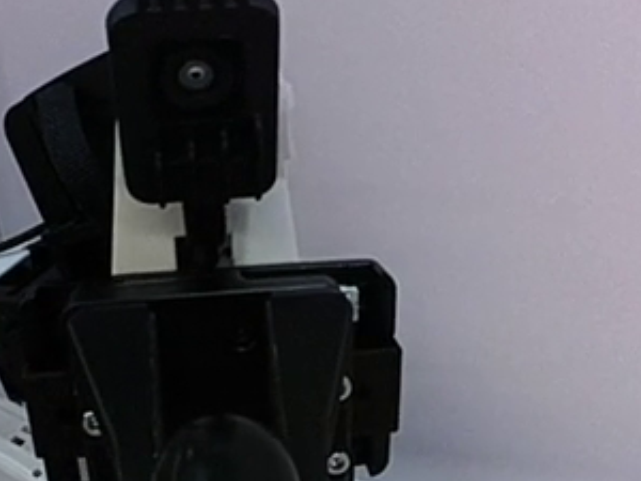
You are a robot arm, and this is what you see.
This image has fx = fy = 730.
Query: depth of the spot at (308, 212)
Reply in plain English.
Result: It's roughly 51.4 centimetres from the lens.
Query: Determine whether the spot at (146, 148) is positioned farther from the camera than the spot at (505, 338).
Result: No.
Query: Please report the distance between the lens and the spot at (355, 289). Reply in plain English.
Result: I'd estimate 19.7 centimetres.
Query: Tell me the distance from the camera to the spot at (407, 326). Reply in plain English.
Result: Close to 53.2 centimetres.
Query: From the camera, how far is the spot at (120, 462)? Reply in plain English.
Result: The depth is 13.0 centimetres.
